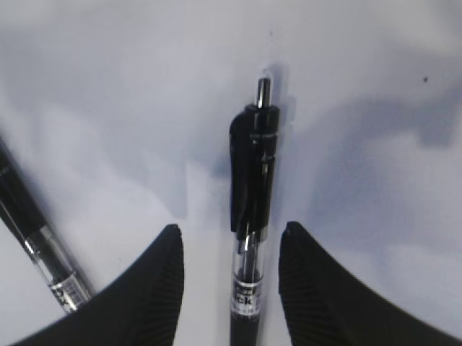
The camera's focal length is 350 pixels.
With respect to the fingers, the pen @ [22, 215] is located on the left.
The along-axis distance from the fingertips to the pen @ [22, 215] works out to 2.0 centimeters.
